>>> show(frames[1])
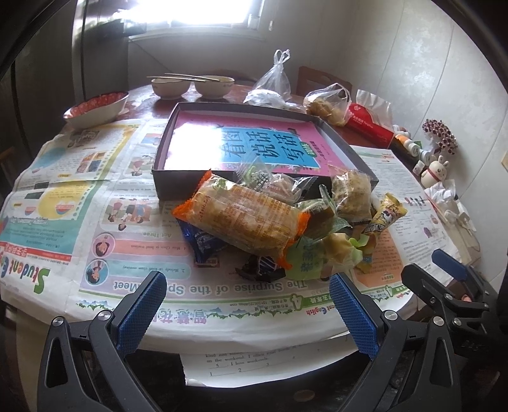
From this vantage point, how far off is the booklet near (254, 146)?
28.8 centimeters
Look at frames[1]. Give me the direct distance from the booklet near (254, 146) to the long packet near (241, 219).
18.3 centimeters
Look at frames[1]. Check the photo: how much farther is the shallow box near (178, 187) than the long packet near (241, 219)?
4.9 centimeters
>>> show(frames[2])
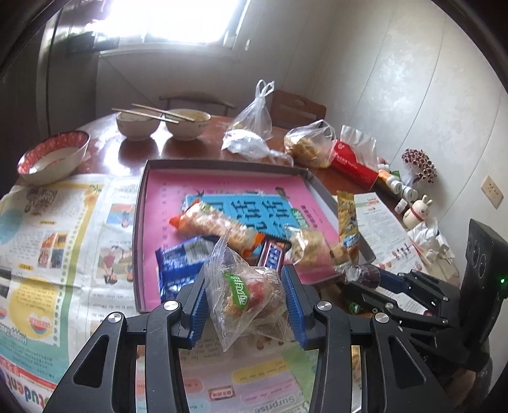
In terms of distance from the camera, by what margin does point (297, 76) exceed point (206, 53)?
25.8 centimeters
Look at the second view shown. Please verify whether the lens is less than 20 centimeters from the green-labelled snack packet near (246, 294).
yes
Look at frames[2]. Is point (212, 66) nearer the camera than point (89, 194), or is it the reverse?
point (89, 194)
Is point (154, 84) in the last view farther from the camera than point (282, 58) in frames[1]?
yes
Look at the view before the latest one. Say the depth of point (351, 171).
19.7 centimeters
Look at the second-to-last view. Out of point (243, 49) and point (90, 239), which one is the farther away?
point (243, 49)
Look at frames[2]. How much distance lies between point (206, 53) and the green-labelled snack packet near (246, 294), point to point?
132.2 centimeters
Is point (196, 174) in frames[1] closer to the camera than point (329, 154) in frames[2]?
yes
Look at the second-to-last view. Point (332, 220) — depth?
16.2 centimeters
